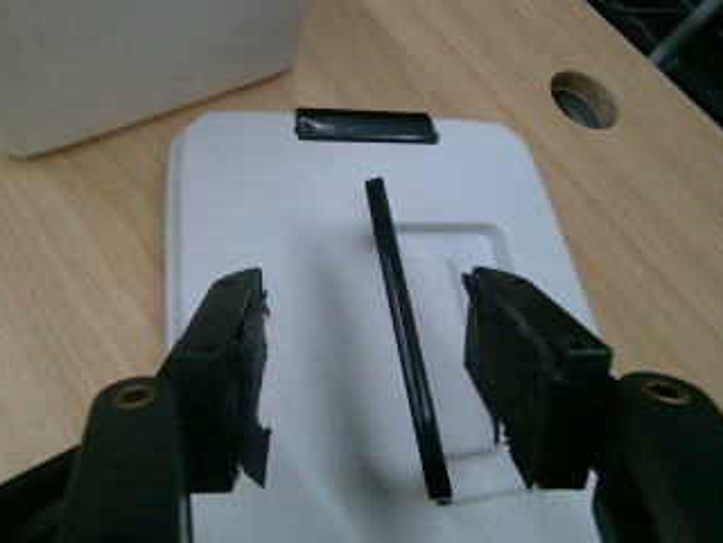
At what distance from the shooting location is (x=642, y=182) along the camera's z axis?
31.5 centimetres

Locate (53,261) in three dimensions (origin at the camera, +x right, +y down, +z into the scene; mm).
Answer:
(-127, -4, 193)

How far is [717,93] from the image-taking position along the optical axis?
1.55m

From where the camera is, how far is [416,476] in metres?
0.17

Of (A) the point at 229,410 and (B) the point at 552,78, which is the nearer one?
(A) the point at 229,410

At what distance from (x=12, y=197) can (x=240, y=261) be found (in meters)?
0.11

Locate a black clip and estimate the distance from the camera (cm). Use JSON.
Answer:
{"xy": [367, 125], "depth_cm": 23.3}

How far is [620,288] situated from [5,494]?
281 mm

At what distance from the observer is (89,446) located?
0.06 m

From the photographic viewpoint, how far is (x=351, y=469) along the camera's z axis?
0.17 meters

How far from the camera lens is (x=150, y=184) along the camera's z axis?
221mm

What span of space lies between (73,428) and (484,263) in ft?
0.59

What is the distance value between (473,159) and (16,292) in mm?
209

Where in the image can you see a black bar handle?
(405,329)

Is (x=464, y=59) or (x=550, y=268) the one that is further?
(x=464, y=59)

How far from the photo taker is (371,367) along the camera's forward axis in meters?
0.19

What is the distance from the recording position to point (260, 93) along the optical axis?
25.9 centimetres

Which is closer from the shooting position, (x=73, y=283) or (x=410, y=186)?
(x=73, y=283)

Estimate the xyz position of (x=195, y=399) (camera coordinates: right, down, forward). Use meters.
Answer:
(-0.025, 0.019, 0.071)
